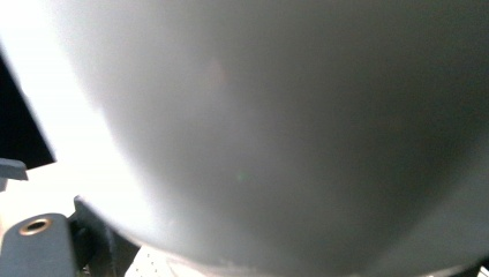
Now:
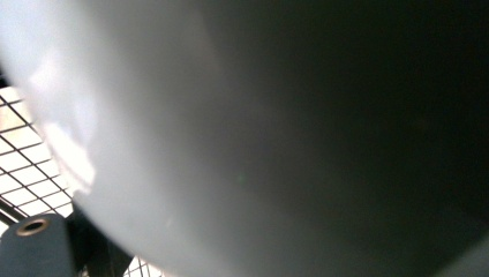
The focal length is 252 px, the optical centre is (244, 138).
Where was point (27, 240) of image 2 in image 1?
on the gripper
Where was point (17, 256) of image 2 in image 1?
on the gripper
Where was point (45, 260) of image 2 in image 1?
on the gripper
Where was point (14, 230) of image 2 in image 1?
on the gripper
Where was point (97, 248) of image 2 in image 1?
on the gripper
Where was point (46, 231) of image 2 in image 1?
on the gripper
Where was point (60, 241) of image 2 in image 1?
on the gripper
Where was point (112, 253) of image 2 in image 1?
on the gripper
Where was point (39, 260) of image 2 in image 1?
on the gripper
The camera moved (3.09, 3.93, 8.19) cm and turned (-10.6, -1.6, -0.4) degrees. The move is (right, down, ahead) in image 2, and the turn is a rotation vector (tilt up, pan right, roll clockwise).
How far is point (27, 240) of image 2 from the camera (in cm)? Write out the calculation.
In image 1: it moves with the camera, so can't triangulate
Depth ≈ 5.7 cm
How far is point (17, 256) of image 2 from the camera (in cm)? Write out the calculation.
In image 1: it moves with the camera, so can't triangulate
Depth ≈ 5.3 cm
